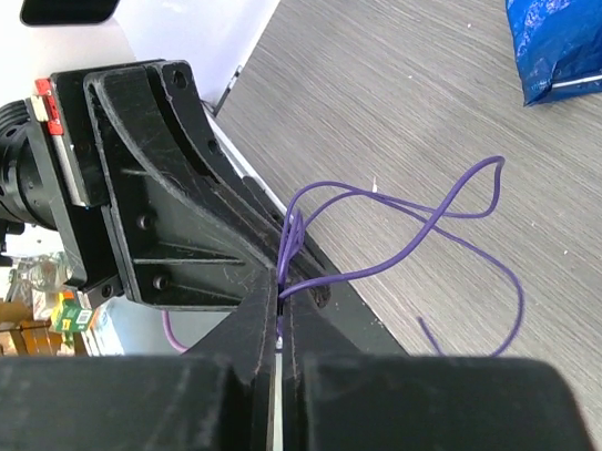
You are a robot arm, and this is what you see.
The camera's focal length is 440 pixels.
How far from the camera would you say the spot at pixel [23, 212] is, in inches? I'd estimate 8.1 inches.
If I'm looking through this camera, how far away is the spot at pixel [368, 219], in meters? 0.492 meters from the camera.
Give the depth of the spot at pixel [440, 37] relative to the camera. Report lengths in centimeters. Close to 45.8 centimeters.
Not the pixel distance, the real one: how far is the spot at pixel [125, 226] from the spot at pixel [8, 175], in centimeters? About 7.2 centimeters.
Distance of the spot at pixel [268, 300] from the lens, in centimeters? The spot at pixel [268, 300] sits about 11.5 centimeters away.
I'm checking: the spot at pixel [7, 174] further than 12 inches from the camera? no
